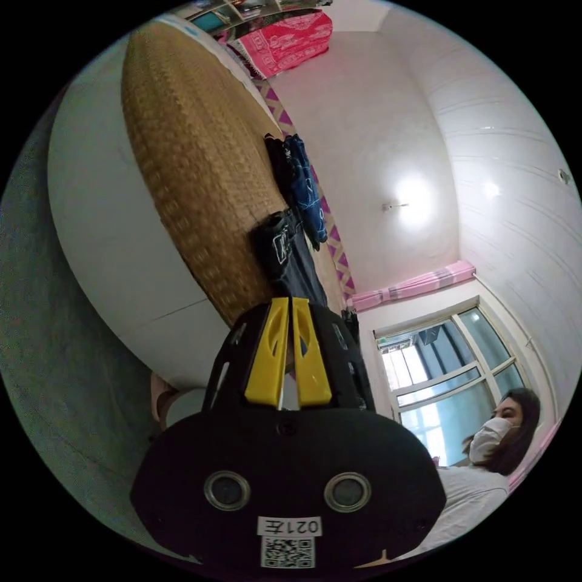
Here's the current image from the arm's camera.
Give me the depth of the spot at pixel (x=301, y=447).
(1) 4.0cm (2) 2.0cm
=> 1
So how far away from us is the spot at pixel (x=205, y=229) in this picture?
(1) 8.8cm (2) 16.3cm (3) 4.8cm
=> 2
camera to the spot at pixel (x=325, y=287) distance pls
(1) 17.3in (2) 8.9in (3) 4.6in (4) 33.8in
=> 4
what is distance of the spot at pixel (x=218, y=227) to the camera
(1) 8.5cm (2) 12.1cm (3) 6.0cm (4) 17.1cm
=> 4
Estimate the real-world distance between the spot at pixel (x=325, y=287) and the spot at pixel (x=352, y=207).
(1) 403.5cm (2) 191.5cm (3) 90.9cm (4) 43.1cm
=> 2
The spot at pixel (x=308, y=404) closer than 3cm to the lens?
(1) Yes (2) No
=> 2
